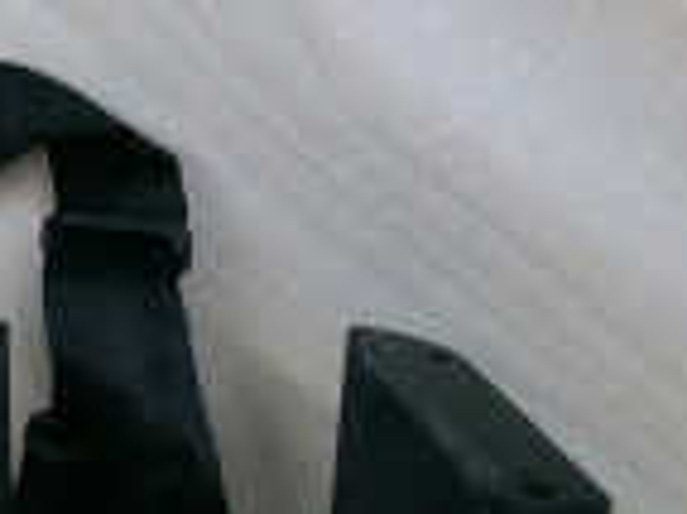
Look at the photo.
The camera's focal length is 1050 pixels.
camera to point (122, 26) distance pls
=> 12 cm.
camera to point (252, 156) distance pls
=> 12 cm.
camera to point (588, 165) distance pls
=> 14 cm.
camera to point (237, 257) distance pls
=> 12 cm.
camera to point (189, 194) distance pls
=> 12 cm.
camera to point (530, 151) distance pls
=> 13 cm.
